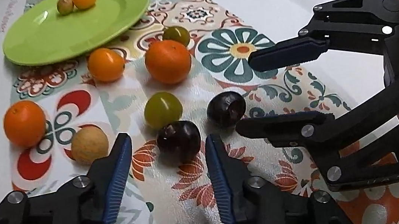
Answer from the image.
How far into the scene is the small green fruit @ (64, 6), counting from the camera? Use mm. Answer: The camera is 299 mm from the small green fruit @ (64, 6).
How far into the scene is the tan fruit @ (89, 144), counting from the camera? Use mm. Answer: The camera is 142 mm from the tan fruit @ (89, 144).
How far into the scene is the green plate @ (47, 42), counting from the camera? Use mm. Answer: The camera is 263 mm from the green plate @ (47, 42).
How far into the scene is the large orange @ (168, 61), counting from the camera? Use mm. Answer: The camera is 180 mm from the large orange @ (168, 61).
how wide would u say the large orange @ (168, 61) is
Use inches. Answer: Somewhere near 1.5 in.
